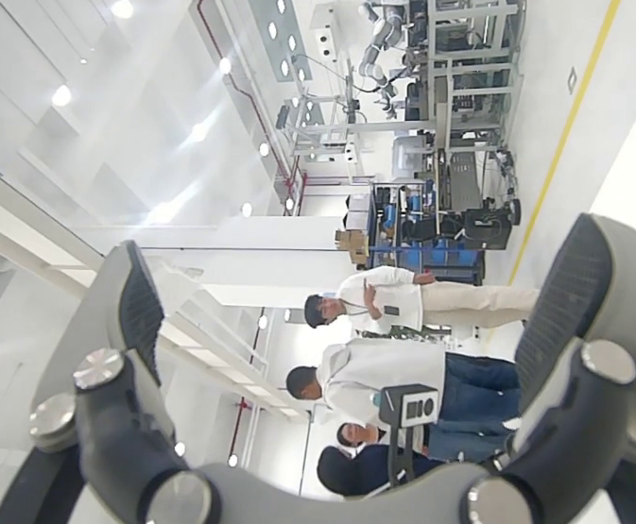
more distant of the spot at pixel (233, 373) / the spot at pixel (524, 91)	spot at pixel (233, 373)
more distant: the spot at pixel (628, 196) or the spot at pixel (427, 265)	spot at pixel (427, 265)
sensor-to-spot at pixel (25, 121) distance (m)	5.70
the spot at pixel (367, 126) depth from viewpoint (m)	4.67
